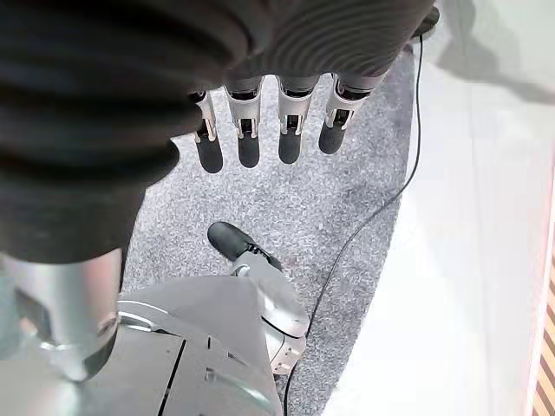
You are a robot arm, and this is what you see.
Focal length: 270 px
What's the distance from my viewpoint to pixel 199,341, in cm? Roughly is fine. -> Roughly 19 cm.
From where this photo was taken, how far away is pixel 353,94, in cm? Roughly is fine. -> The camera is 13 cm from pixel 353,94.
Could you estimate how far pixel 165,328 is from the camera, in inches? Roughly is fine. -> 7 in, roughly.
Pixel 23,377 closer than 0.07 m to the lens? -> nope
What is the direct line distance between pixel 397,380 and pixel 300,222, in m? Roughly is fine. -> Estimated: 0.39 m.
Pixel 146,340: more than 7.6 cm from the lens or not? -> yep
